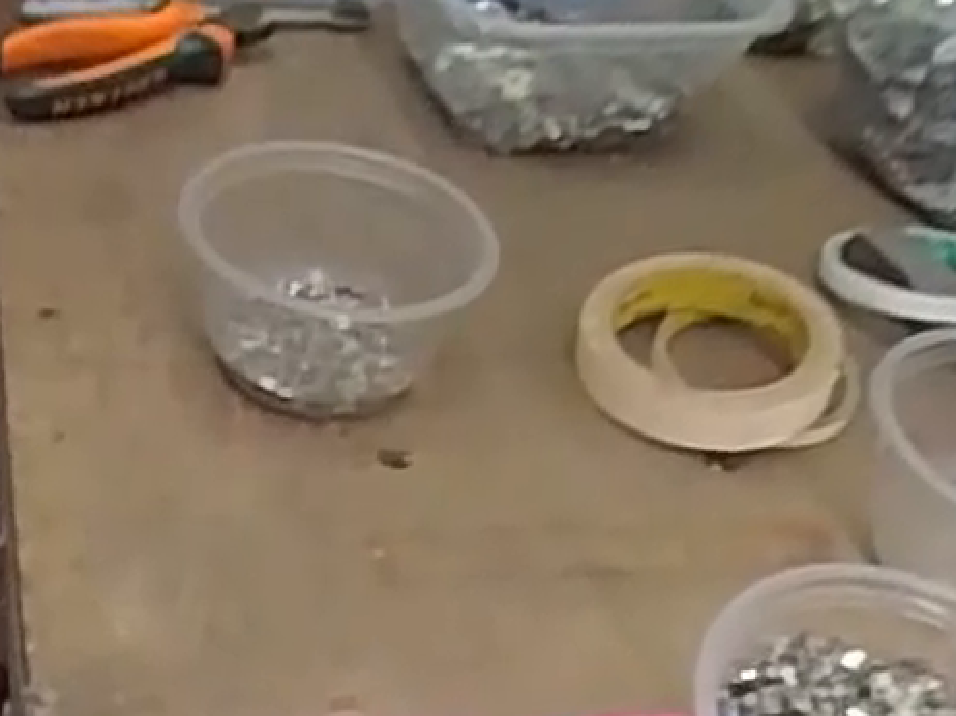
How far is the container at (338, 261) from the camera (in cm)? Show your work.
Opposite edges: (186, 253), (499, 253)
Real size ≈ 11.9 cm
Size in pixels = 499 - 186 = 313 px
Focal length ≈ 1560 px
Distance from the camera = focal length * real size / size in pixels = 1560 * 11.9 / 313 = 59.3 cm
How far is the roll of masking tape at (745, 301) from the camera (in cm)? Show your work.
Opposite edges: (573, 356), (850, 358)
Real size ≈ 11.0 cm
Size in pixels = sqrt((850 - 573)^2 + (358 - 356)^2) = 277 px
Distance from the camera = focal length * real size / size in pixels = 1560 * 11.0 / 277 = 61.9 cm
